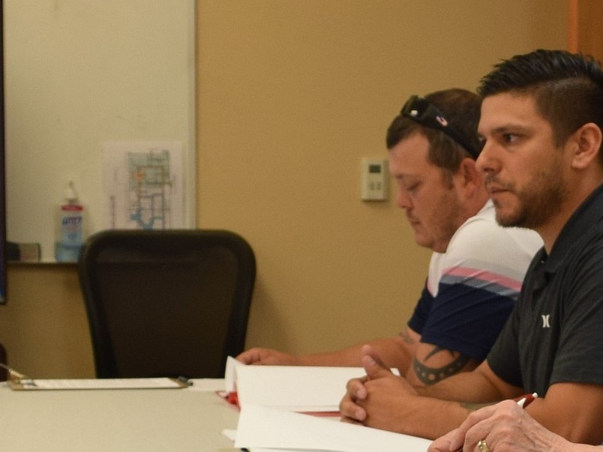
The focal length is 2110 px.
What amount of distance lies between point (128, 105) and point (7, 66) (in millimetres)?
421

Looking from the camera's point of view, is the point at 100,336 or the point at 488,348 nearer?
the point at 488,348

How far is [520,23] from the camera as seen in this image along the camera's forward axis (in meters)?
7.56

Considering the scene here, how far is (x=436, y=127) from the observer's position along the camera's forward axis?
507 cm

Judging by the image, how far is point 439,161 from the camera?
16.6ft

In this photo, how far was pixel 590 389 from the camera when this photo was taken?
3.13m

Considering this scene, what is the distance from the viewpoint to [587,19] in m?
6.88

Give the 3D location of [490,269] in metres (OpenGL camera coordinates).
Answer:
(0.40, -0.09, -4.42)

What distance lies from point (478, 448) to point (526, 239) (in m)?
1.87

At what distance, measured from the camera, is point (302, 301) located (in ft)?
23.9

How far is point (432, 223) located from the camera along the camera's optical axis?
5.12m

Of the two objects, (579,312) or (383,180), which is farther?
(383,180)

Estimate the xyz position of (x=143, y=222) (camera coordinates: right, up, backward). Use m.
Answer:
(-0.52, 0.01, -6.98)

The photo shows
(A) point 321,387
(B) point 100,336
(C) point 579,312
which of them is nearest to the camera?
(C) point 579,312

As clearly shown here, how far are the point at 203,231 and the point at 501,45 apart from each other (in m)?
1.40

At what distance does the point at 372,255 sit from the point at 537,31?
3.37 feet

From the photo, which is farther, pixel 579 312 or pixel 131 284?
pixel 131 284

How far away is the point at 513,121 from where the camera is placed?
3824 millimetres

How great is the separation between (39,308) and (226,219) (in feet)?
2.31

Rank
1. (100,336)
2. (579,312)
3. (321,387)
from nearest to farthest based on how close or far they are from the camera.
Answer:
(579,312), (321,387), (100,336)

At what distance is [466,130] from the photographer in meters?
5.03

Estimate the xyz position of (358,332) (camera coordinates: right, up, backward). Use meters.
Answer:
(0.20, -0.37, -7.37)

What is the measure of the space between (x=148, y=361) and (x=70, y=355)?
0.40m
